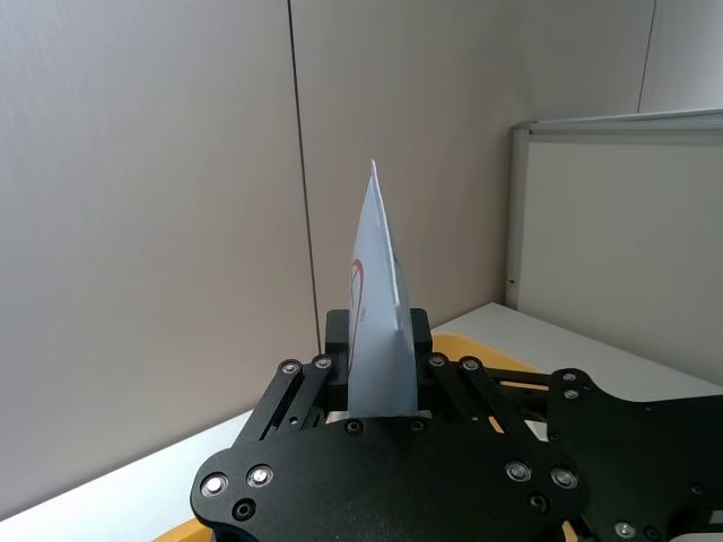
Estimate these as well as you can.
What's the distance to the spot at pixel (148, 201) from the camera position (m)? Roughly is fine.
0.47 meters.
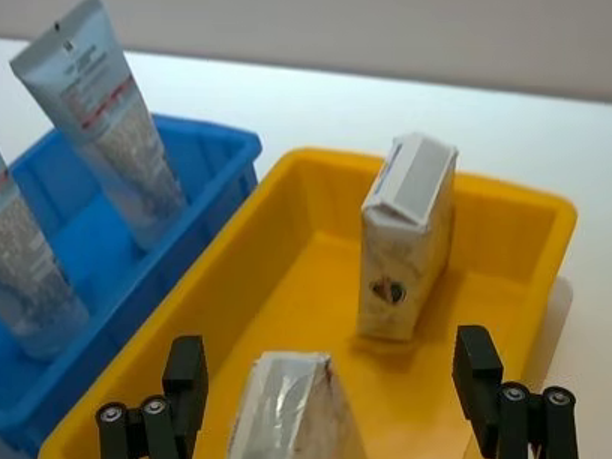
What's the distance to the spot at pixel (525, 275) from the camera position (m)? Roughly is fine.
0.35 meters.
